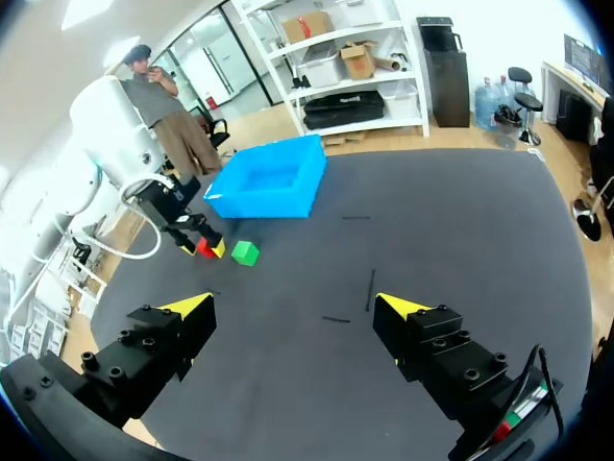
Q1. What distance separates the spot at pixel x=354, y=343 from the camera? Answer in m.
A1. 0.230

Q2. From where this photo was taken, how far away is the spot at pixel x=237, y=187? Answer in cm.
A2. 50.2

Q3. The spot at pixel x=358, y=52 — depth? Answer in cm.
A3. 109.0

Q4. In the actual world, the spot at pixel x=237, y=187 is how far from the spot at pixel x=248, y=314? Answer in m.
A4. 0.312

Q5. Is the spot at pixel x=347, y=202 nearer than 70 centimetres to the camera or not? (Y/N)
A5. Y

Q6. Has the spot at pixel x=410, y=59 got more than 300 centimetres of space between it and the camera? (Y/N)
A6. N

